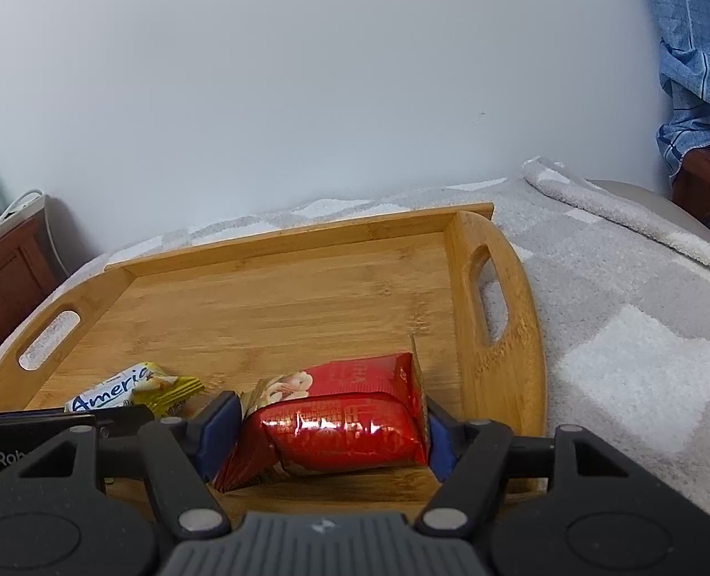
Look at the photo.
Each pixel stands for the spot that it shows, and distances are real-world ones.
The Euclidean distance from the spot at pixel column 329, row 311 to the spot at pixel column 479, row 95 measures 36 centimeters.
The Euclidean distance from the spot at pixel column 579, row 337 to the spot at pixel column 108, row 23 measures 65 centimeters.
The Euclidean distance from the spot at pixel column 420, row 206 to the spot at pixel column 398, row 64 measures 18 centimeters.
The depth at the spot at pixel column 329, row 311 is 26 centimeters.
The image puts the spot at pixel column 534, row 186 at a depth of 43 centimeters.
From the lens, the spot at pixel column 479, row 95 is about 46 centimeters away.
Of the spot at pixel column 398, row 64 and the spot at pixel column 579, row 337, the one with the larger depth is the spot at pixel column 398, row 64.
